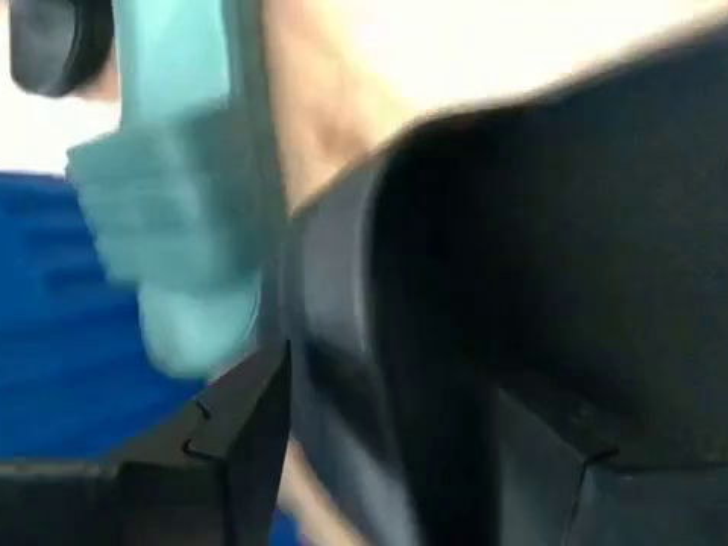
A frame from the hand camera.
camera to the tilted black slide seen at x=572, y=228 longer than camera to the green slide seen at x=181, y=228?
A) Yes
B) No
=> B
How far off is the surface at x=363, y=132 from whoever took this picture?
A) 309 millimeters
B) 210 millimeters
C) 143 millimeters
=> B
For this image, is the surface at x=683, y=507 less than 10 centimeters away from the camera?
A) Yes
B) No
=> A
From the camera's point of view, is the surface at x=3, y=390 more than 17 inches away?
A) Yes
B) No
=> B
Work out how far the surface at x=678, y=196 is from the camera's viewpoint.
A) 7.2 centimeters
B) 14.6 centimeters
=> B
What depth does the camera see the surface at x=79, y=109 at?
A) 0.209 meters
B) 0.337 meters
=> B
